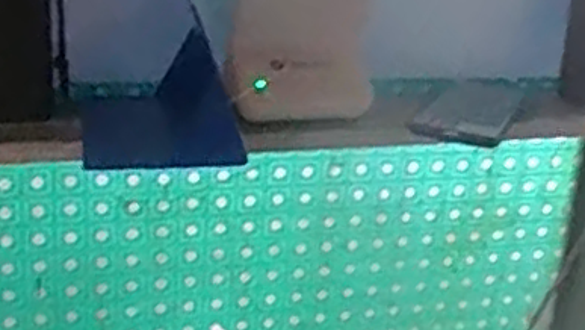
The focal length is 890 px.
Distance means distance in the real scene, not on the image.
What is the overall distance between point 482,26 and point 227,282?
1.221 ft

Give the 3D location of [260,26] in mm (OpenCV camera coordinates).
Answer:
(-26, -114, 737)

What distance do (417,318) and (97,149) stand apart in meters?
0.44

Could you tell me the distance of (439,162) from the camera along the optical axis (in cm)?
92.0

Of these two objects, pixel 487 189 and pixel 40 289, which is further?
pixel 487 189

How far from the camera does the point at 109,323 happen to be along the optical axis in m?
0.89

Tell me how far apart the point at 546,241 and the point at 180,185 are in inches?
16.60

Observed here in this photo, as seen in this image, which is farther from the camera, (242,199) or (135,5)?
(242,199)

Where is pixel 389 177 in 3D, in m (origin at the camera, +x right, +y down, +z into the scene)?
(0.099, 0.013, 0.909)

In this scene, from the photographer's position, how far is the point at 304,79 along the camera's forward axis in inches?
29.93

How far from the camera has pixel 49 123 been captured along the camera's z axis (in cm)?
71.4

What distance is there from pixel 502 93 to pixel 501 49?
103mm

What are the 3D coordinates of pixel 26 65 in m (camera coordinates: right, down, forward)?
(-0.215, -0.080, 0.733)

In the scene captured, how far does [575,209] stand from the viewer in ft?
3.21

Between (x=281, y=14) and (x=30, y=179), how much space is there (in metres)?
0.27

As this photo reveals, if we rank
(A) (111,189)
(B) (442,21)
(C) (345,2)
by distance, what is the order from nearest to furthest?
(C) (345,2)
(A) (111,189)
(B) (442,21)

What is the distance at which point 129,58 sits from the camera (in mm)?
786

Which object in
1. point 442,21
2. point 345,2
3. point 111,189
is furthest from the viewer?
point 442,21

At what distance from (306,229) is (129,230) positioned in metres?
0.18

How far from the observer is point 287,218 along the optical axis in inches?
35.39

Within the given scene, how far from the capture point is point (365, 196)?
91.2cm

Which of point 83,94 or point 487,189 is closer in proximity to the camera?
point 83,94

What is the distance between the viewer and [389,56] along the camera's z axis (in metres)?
0.94
